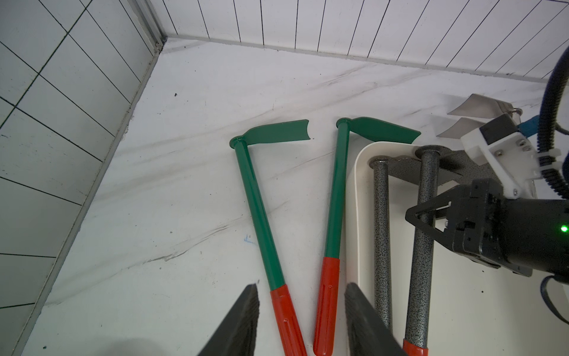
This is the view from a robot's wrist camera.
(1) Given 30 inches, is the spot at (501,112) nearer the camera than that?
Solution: yes
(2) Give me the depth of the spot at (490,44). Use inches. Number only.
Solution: 18.1
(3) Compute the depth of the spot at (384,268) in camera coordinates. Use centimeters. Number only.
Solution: 27.2
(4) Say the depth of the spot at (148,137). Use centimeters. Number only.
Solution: 35.1
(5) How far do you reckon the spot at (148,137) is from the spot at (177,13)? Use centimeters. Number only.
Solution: 28.3
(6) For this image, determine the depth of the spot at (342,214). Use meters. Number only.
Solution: 0.313
